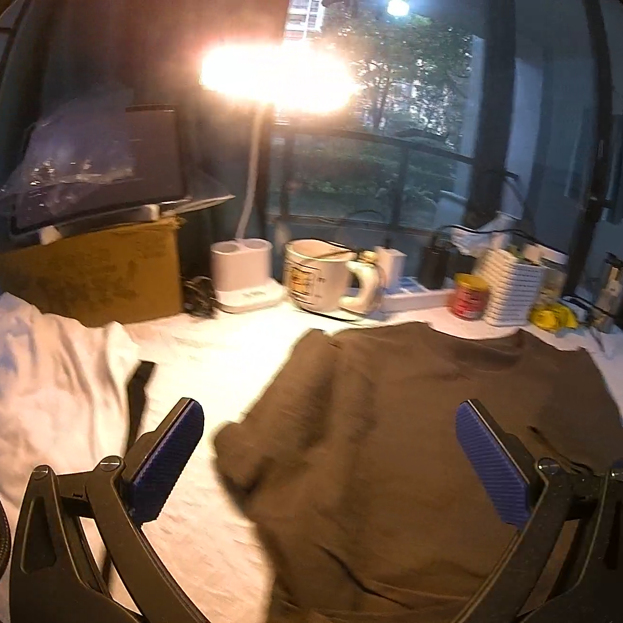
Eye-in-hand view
The mug at x=320, y=269 width?
13.3 centimetres
Between the cardboard box at x=118, y=273 and the brown T-shirt at x=371, y=509, which is at greater depth?
the cardboard box
